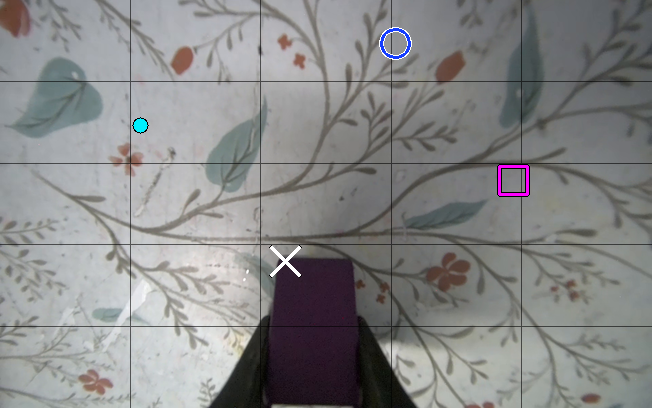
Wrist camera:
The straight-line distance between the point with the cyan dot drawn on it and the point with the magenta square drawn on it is 5 inches.
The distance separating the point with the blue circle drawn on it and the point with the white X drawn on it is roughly 3 inches.
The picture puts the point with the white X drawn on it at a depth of 3 inches.
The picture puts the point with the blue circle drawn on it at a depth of 3 inches.
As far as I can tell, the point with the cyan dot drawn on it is 3 inches from the camera.
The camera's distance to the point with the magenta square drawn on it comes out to 3 inches.
